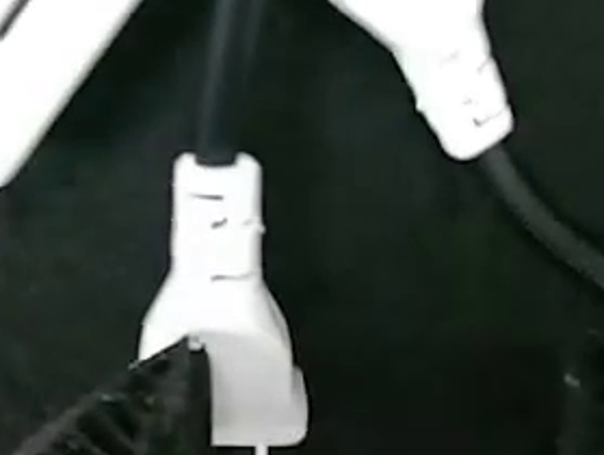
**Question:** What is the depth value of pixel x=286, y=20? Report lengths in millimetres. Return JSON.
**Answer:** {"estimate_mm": 124}

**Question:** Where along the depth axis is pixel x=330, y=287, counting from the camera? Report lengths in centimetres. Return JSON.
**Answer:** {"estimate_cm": 13.6}

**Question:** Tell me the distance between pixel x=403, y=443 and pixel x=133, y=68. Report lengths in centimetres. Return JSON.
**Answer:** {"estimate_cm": 6.7}

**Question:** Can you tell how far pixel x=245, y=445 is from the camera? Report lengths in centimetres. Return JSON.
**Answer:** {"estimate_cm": 13.3}

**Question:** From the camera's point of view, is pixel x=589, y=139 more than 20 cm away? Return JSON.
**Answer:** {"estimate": false}

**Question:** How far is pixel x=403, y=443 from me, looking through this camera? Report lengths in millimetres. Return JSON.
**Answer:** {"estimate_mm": 146}

